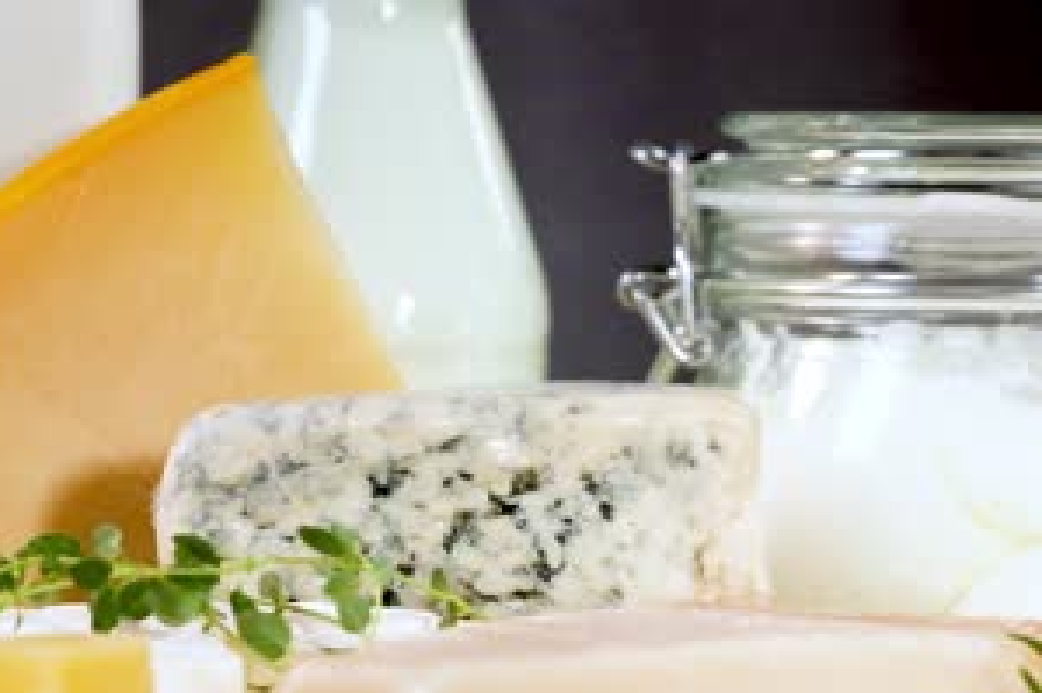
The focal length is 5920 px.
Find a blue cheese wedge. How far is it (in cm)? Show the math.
Pixel: (493, 489)
Endpoints: (165, 468), (751, 503)
Size in the image = sqrt((751 - 165)^2 + (503 - 468)^2) = 587 px
True size: about 12.7 cm
Depth = focal length * true size / size in the image = 5920 * 12.7 / 587 = 128.1 cm
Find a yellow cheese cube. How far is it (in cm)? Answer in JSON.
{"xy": [54, 673], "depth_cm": 112.1}
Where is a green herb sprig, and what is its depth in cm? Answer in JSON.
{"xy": [165, 590], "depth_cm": 120.4}
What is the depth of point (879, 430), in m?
1.31
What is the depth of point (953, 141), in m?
1.33
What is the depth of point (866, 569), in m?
1.31
